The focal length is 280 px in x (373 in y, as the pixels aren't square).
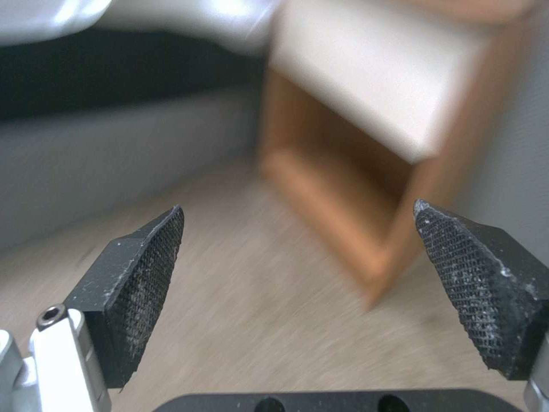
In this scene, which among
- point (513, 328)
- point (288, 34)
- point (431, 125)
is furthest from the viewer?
point (288, 34)

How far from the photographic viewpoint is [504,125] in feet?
1.328

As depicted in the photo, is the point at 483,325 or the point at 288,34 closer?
the point at 483,325

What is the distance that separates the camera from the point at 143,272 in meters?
0.090

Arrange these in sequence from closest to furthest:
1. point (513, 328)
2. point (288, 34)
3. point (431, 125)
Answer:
point (513, 328)
point (431, 125)
point (288, 34)

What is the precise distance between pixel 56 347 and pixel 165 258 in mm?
43

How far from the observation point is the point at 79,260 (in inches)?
18.00

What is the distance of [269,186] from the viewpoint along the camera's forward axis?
0.562 m

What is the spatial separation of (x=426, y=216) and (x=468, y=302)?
0.101 ft

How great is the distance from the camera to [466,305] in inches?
3.55

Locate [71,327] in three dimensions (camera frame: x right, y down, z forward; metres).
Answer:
(-0.051, 0.022, 0.068)

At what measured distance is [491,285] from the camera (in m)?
0.080

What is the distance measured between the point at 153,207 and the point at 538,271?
53.7cm

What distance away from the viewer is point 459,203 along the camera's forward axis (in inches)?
19.50

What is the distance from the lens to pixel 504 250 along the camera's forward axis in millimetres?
82

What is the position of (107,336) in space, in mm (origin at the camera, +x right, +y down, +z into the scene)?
(-45, 26, 74)

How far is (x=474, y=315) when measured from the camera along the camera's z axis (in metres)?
0.086

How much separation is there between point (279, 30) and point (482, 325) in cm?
42.6

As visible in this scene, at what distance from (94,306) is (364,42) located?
341 millimetres

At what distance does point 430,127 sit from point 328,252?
242 millimetres

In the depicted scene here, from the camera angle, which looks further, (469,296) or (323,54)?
(323,54)

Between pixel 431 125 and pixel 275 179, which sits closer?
pixel 431 125

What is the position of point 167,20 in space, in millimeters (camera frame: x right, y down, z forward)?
(-141, -185, 360)
